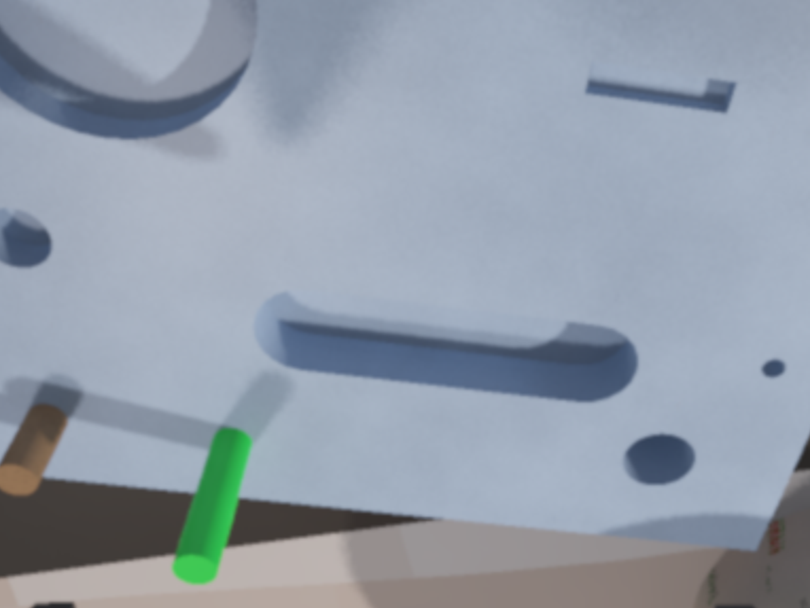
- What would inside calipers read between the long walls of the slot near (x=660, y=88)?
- Around 0.6 cm.
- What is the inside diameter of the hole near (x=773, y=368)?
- Around 0.5 cm.
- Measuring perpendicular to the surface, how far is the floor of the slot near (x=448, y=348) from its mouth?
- Around 1.2 cm.
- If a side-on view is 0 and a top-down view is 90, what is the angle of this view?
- Around 53°.
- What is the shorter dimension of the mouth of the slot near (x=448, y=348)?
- Around 2.0 cm.
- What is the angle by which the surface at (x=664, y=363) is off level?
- Around 0°.
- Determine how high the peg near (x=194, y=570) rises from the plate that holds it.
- Around 3.3 cm.
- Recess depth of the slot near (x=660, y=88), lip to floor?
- Around 0.3 cm.
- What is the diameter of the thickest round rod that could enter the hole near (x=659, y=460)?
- Around 1.6 cm.
